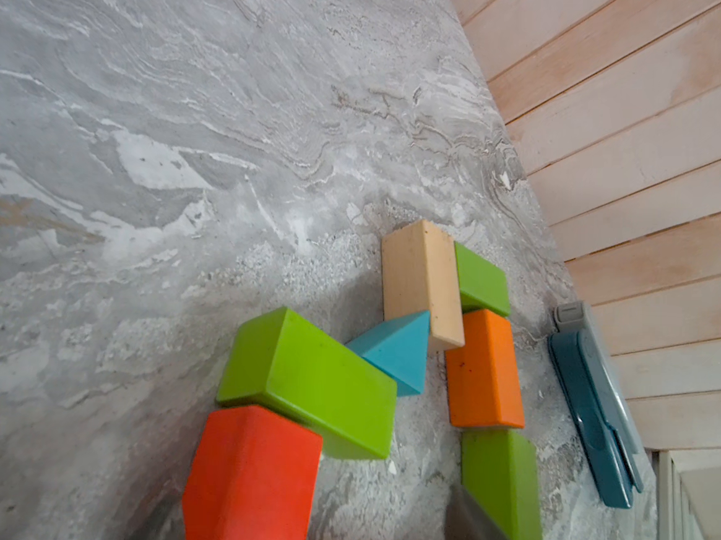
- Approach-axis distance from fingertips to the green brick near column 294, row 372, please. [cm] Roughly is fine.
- 4 centimetres
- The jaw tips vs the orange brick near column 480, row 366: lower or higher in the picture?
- lower
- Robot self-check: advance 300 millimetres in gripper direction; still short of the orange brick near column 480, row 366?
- no
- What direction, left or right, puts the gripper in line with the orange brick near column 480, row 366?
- right
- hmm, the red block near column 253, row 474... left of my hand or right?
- left
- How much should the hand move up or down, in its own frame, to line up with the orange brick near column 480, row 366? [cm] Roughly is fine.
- down: 6 centimetres
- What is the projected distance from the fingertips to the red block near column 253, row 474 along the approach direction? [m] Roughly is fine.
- 0.02 metres
